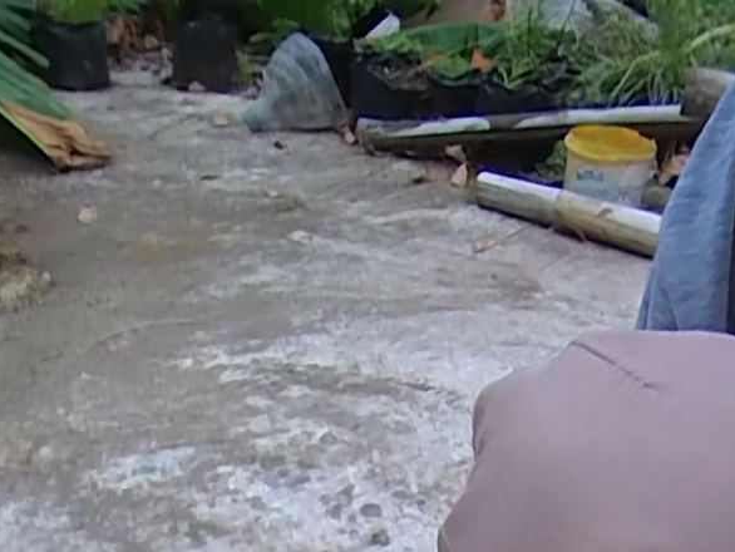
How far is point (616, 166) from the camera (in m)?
1.405
